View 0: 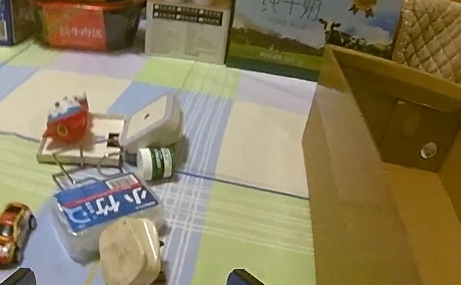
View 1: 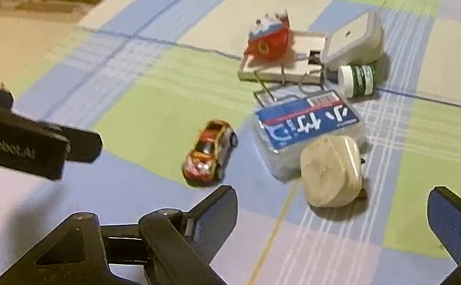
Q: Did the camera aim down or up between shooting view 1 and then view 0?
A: Up
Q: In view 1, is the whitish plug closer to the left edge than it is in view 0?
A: No
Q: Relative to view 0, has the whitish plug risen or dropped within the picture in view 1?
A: Risen
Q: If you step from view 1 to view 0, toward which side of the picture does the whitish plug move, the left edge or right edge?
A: Left edge
